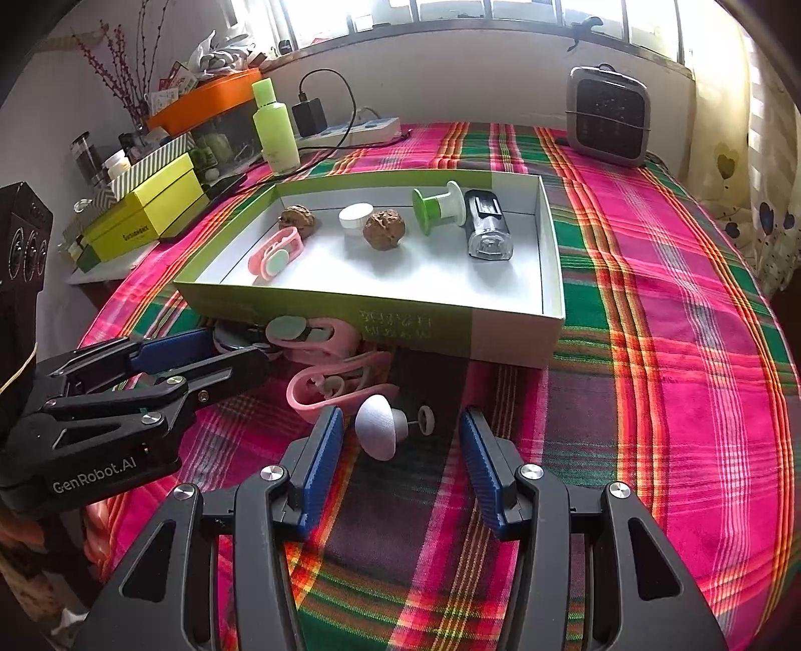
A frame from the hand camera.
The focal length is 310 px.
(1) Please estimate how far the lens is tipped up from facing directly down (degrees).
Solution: 41
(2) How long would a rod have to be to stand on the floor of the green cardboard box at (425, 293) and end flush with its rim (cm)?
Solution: 4
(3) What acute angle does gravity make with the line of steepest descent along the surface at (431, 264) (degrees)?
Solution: 89
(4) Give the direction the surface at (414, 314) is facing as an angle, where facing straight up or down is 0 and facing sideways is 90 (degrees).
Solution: 86
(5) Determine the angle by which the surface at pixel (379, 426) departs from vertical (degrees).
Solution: 59
